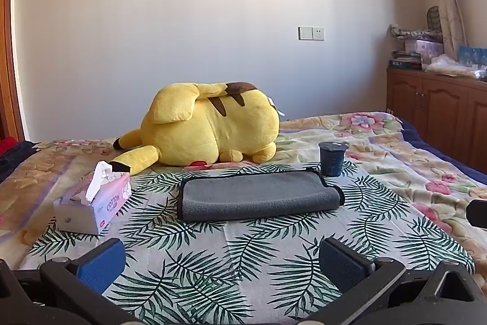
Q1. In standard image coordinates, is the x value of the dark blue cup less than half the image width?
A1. no

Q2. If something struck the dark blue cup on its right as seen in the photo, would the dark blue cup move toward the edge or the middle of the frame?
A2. the middle

